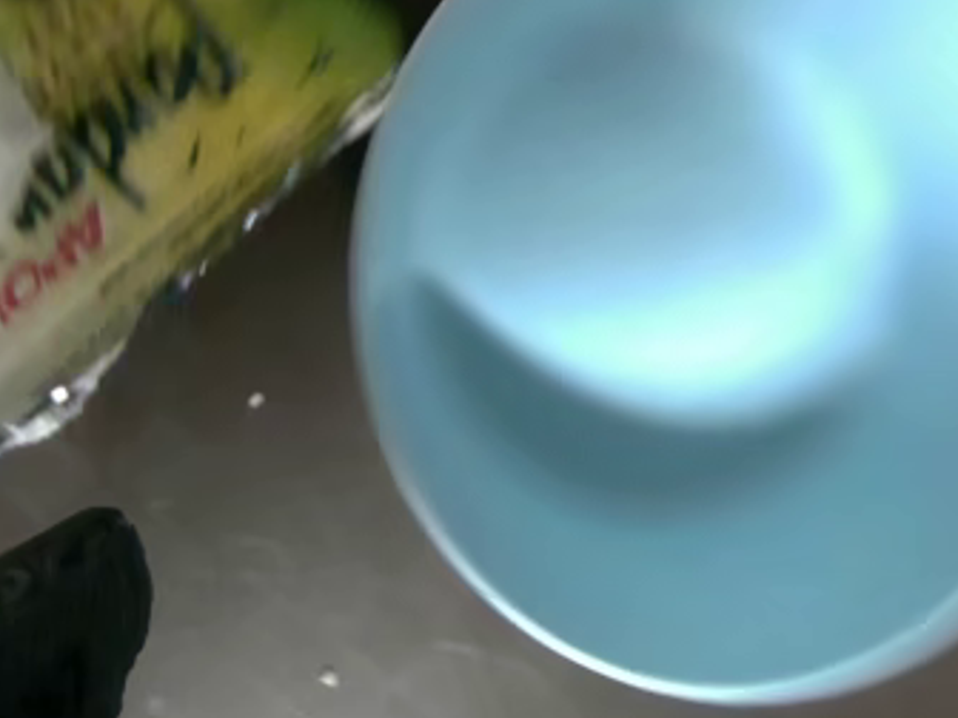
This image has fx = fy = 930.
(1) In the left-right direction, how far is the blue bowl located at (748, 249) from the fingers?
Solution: Right by 3.5 cm.
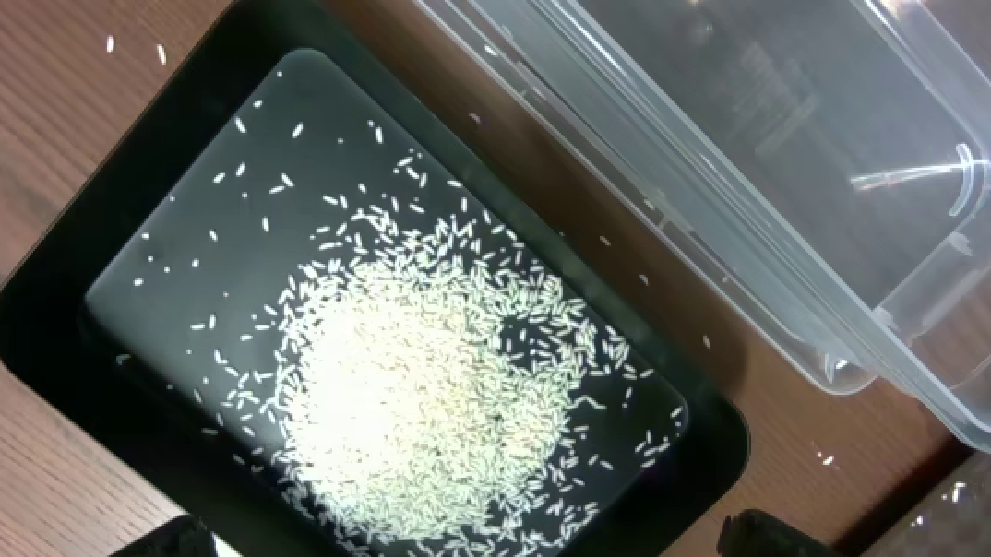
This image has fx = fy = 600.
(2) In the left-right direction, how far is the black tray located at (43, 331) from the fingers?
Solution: Left by 17.9 cm.
